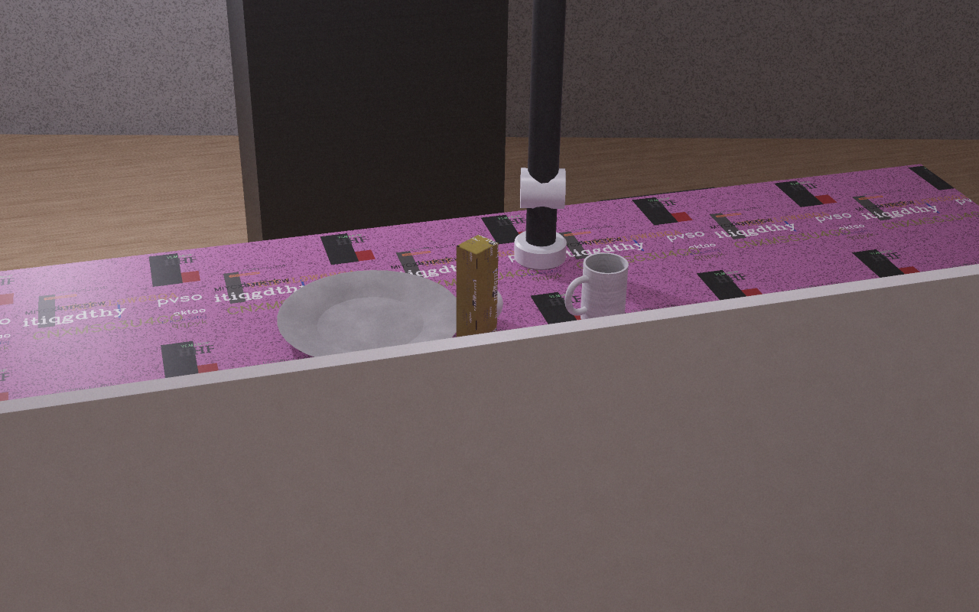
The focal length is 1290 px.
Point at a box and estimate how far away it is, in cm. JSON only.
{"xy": [476, 286], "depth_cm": 172.1}
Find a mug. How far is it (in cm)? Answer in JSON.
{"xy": [600, 286], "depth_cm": 185.6}
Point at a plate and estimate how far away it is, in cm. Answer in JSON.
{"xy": [366, 312], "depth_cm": 191.2}
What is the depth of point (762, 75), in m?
4.690
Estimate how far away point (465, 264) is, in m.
1.717
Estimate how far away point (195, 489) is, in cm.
124.0
